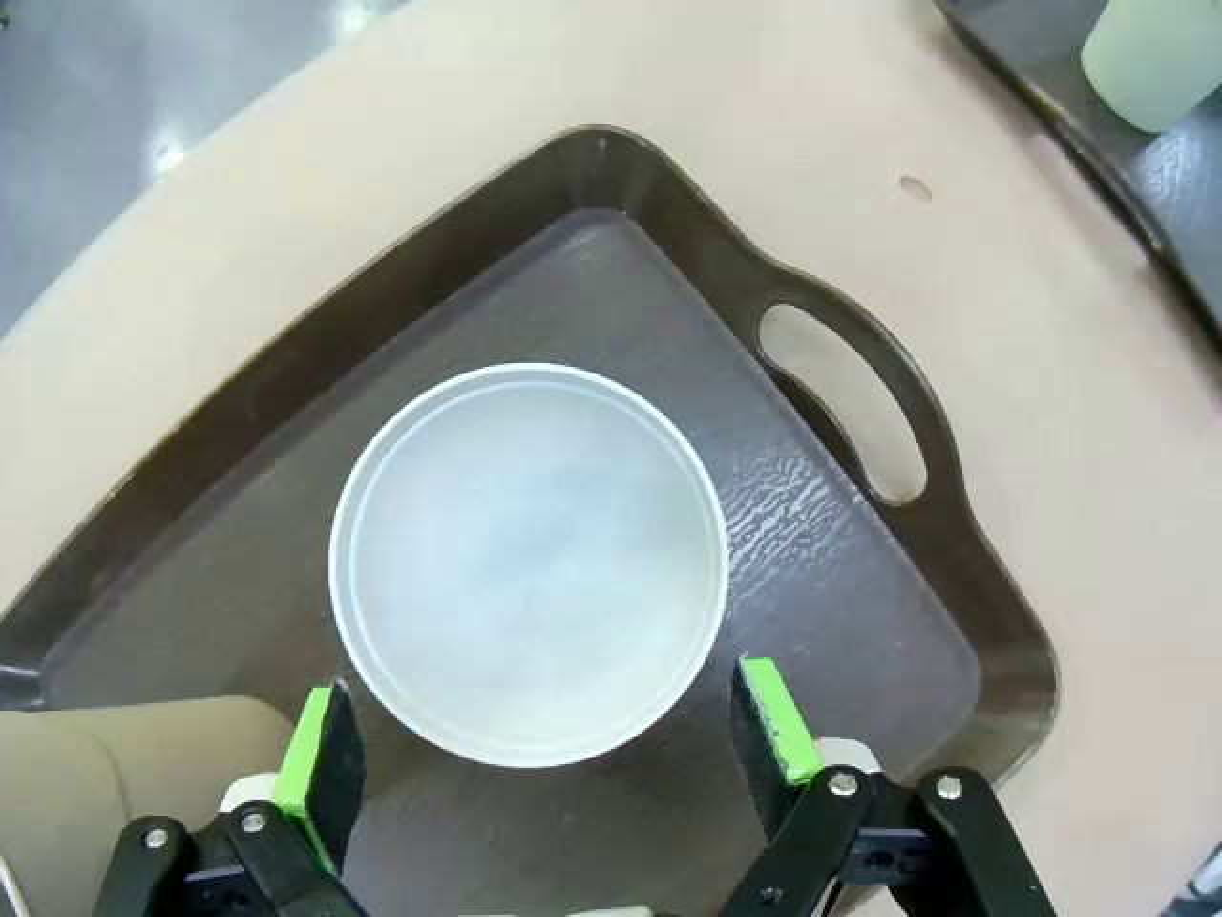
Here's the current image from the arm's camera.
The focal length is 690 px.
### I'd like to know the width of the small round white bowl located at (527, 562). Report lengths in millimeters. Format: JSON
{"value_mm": 115}

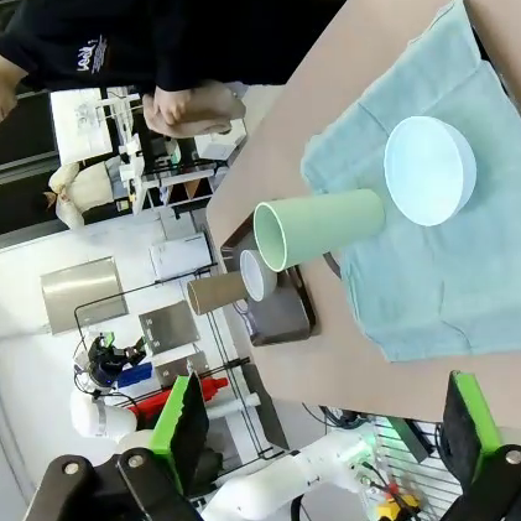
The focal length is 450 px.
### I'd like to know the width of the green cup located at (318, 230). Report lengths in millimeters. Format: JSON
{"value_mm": 75}

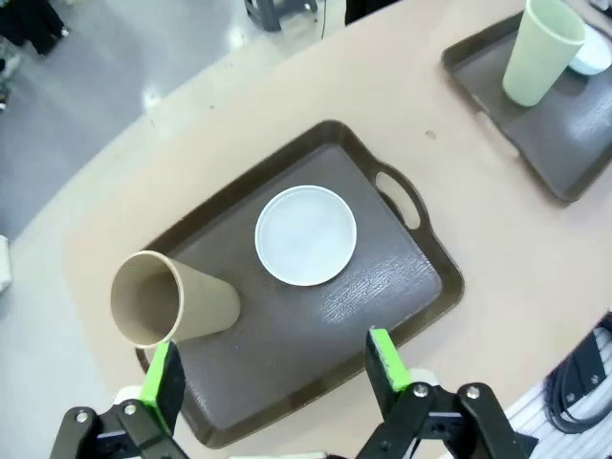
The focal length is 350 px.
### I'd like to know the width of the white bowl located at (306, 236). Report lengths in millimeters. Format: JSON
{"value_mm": 113}

